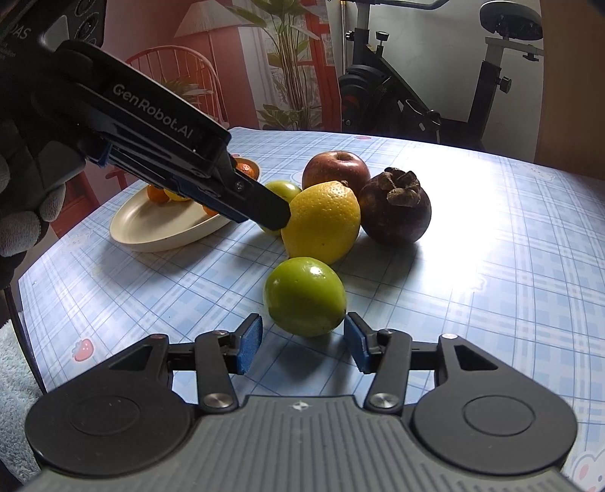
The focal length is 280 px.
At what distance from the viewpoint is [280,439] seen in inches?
1.79

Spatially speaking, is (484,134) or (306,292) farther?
(484,134)

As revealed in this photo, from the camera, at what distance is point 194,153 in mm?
92

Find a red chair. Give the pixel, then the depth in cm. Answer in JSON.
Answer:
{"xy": [182, 76], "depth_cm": 73.0}

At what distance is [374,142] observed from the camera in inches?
16.41

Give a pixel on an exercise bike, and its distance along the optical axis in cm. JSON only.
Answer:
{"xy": [401, 83], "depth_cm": 89.3}

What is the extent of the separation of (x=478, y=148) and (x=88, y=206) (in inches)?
52.27

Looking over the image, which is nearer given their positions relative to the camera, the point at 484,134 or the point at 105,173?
the point at 105,173

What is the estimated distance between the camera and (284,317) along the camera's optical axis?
135 millimetres

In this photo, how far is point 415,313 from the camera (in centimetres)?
16.7

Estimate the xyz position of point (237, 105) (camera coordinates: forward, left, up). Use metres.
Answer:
(0.890, 0.223, 0.512)

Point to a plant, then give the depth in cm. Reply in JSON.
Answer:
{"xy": [287, 57], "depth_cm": 87.8}

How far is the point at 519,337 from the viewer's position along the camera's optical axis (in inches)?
5.23

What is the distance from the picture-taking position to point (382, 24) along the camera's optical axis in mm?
1013

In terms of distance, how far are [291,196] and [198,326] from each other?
0.407ft

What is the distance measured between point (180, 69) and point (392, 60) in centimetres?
98.3

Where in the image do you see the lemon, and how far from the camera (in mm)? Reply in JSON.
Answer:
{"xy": [321, 221], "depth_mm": 185}

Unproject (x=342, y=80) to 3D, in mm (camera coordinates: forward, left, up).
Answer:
(1085, -183, 755)

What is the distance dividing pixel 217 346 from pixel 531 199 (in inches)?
13.36

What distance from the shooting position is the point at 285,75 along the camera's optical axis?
914 millimetres

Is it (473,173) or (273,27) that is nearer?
(473,173)
